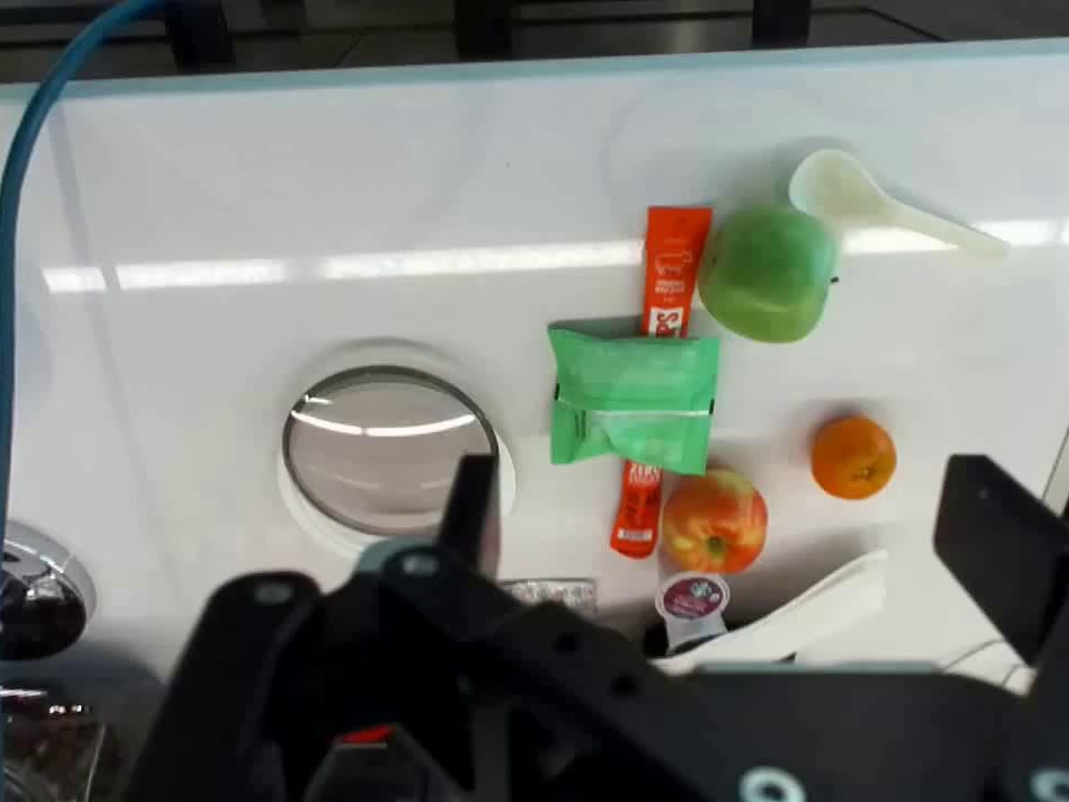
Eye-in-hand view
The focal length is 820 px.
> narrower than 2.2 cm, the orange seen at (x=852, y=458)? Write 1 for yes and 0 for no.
0
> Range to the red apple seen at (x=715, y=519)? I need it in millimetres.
539
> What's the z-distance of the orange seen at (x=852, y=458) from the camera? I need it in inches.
20.5
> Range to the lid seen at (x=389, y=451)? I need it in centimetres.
52.7
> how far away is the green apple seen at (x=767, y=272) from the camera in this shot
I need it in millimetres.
436
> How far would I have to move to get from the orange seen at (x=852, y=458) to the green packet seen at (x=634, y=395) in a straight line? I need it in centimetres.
14.8
